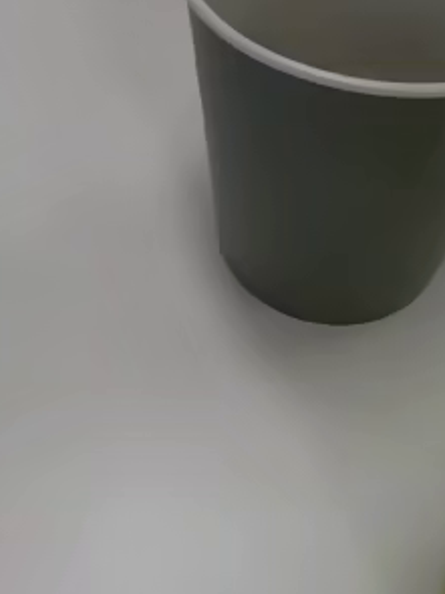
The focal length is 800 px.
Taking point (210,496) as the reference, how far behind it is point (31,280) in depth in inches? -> 2.8
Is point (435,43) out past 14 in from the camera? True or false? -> True.
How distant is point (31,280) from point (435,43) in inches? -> 12.0
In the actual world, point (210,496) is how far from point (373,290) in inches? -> 6.1
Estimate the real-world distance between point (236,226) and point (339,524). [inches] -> 7.1
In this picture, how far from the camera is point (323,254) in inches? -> 17.5
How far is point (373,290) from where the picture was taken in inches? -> 19.0
